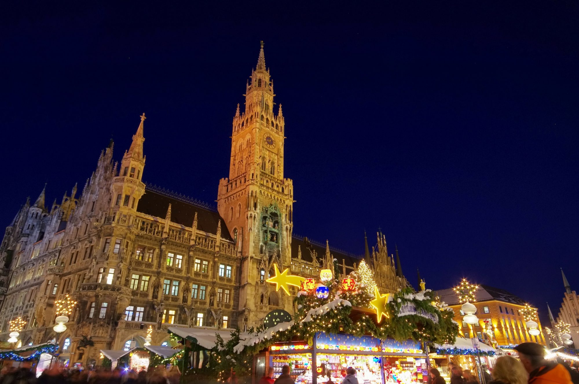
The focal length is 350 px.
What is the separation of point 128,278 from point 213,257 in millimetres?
11186

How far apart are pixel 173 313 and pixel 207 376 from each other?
73.4 feet

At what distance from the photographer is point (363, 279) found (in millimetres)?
31969

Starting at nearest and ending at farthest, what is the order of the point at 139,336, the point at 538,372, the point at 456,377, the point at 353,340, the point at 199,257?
1. the point at 538,372
2. the point at 456,377
3. the point at 353,340
4. the point at 139,336
5. the point at 199,257

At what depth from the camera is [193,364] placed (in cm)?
2242

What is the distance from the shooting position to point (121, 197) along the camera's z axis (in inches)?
1610

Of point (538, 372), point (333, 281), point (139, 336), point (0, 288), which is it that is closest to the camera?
point (538, 372)

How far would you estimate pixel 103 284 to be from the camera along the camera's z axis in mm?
35688

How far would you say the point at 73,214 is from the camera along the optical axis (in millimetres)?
48406

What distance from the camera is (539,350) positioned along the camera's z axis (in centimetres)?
509

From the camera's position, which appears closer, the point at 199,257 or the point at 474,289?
the point at 474,289

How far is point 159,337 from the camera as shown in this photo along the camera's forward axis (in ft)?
122

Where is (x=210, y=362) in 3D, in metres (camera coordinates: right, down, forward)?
(-4.42, 9.57, 19.83)

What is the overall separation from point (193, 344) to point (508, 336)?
6519cm

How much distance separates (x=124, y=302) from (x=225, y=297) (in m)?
13.0

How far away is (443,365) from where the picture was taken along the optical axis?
81.0ft

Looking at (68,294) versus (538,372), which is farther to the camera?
(68,294)

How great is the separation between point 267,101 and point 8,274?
5365 centimetres

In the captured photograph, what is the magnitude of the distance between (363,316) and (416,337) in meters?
4.03

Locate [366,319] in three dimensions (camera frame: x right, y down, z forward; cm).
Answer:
(396, 655, 1816)

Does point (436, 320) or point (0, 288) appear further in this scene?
point (0, 288)

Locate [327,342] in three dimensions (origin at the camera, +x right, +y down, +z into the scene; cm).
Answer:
(180, 710, 1675)

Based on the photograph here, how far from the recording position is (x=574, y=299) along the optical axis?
7925 cm
